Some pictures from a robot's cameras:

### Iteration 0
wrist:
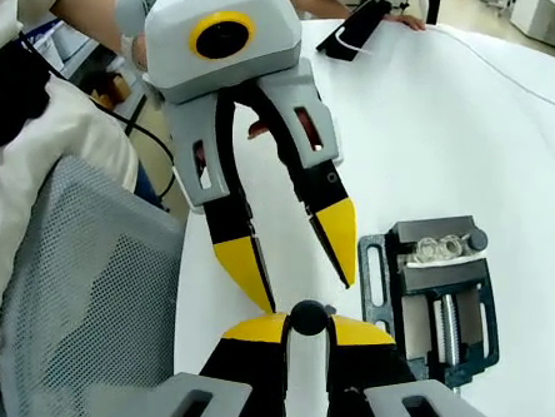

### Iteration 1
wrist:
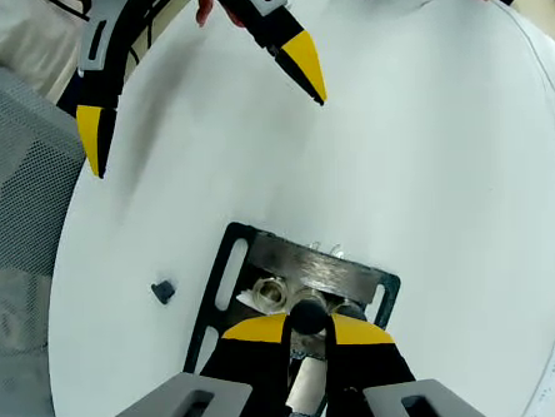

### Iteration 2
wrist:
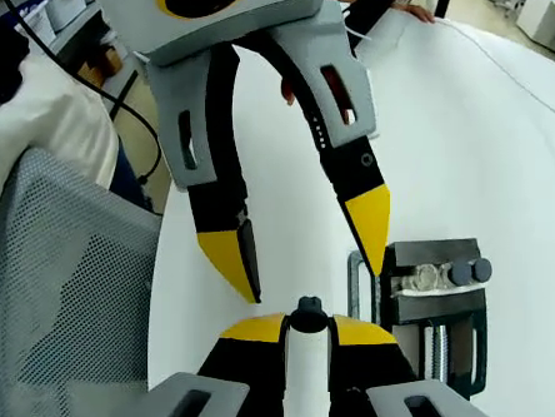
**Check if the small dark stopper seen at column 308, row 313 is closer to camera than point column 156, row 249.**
yes

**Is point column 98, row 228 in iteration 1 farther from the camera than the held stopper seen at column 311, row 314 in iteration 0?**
yes

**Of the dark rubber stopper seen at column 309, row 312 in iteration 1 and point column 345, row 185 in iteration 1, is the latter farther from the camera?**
yes

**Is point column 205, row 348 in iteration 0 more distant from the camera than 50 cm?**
no

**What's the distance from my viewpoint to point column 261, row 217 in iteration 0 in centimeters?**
27.9 cm

